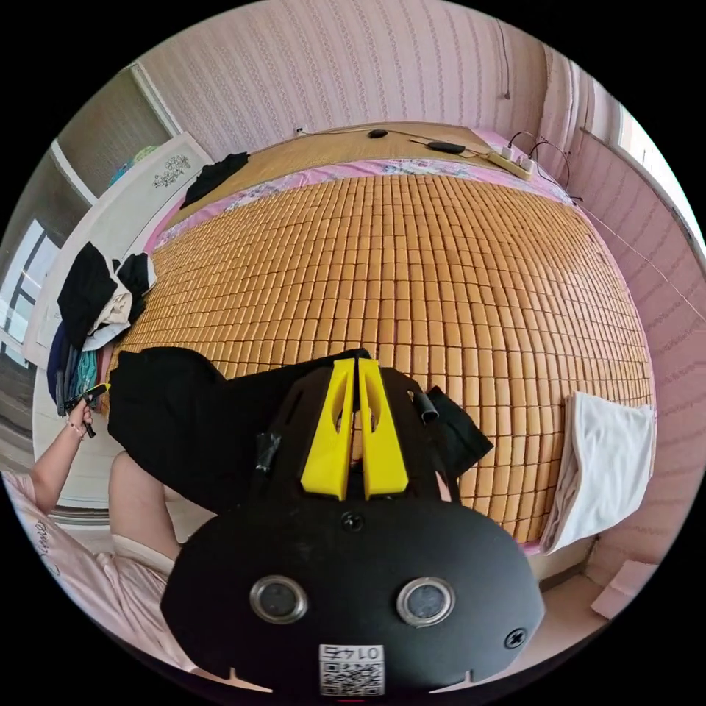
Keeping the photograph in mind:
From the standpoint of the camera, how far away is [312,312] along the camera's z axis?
1.151 feet

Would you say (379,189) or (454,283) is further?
(379,189)

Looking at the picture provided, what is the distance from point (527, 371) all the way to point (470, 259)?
0.226 metres

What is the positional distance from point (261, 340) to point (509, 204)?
713 mm

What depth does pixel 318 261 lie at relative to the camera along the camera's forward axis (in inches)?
15.42

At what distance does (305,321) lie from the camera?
1.149 feet

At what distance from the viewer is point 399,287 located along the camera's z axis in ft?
1.105

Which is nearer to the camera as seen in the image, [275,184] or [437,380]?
[437,380]

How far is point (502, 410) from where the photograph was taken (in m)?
0.241

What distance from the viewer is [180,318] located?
43.8 centimetres

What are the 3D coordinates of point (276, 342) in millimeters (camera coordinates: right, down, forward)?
(-138, -30, 346)

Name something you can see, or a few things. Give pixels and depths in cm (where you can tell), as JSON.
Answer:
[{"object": "white cloth", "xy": [603, 463]}, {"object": "bamboo mat", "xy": [412, 272], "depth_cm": 34.3}]

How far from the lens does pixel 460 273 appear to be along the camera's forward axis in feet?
1.063

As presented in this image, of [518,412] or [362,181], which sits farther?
[362,181]

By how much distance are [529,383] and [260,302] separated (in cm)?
50.2

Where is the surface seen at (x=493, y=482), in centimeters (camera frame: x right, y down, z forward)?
(18.9, 16.7, 21.2)

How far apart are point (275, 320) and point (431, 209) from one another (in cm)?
43.5

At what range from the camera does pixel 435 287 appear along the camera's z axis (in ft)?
1.064
